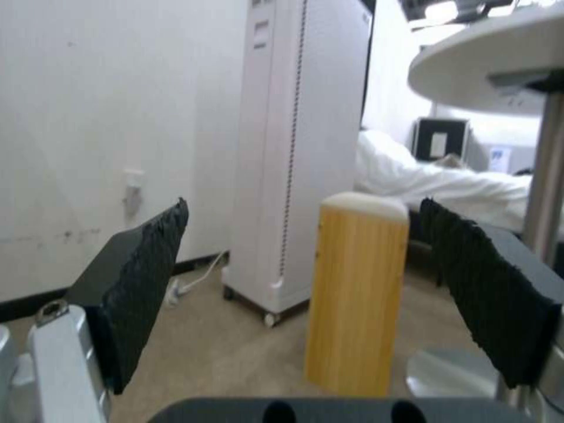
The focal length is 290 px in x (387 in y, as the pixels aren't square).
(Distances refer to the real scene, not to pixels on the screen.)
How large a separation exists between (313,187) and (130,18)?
85.9cm

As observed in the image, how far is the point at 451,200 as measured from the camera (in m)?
1.696

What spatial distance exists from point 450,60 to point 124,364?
84.9 cm

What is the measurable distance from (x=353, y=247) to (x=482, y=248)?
26.50 inches

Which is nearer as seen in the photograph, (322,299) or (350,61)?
(322,299)

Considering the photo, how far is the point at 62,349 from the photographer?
63mm

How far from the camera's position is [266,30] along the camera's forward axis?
100.6 centimetres

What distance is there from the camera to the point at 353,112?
128.7cm

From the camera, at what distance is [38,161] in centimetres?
91.4

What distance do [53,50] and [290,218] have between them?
0.885m

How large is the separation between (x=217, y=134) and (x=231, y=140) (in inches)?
4.20

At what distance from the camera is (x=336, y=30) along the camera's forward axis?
3.565 ft

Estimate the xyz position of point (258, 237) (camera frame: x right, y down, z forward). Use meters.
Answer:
(-0.097, 0.071, 1.083)

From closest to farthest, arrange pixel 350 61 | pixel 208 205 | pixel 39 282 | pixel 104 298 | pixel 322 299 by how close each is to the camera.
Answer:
pixel 104 298 → pixel 322 299 → pixel 39 282 → pixel 350 61 → pixel 208 205

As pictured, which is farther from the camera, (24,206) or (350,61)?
(350,61)

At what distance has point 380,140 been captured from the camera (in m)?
2.035

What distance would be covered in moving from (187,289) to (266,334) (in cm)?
44.0

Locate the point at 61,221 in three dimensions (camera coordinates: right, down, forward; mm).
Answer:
(-781, 23, 986)

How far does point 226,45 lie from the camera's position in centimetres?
144.0

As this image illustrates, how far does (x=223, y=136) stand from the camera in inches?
59.64

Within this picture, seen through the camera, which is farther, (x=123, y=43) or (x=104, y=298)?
(x=123, y=43)

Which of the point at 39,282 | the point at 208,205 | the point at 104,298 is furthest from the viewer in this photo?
the point at 208,205

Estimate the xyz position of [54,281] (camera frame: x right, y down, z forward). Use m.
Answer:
(-0.813, 0.182, 0.995)
